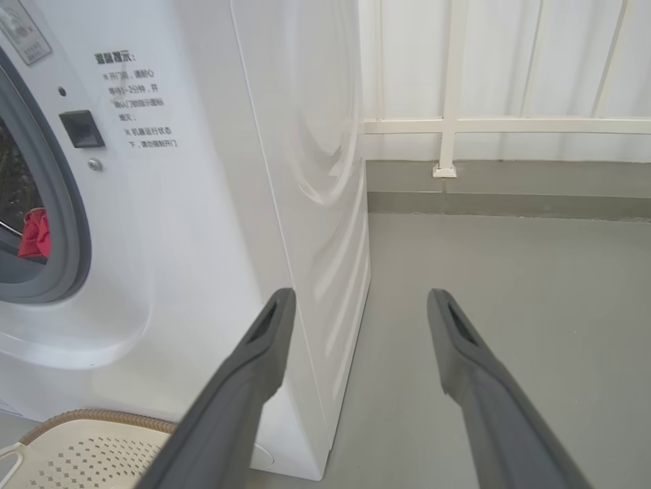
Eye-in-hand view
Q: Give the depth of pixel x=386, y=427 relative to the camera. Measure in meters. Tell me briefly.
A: Pixel x=386, y=427 appears at a camera distance of 0.471 meters.
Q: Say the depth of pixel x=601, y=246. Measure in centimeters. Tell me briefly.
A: The distance from the camera to pixel x=601, y=246 is 71.7 centimeters.
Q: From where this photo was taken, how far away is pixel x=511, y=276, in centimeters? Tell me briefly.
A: Pixel x=511, y=276 is at a depth of 69.0 centimeters.
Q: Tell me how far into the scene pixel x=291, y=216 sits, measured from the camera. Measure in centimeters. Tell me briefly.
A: The distance from the camera to pixel x=291, y=216 is 27.1 centimeters.
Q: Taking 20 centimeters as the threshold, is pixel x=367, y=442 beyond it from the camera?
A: Yes
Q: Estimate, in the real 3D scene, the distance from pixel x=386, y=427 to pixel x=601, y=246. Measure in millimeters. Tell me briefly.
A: Taking depth into account, pixel x=386, y=427 and pixel x=601, y=246 are 658 millimeters apart.
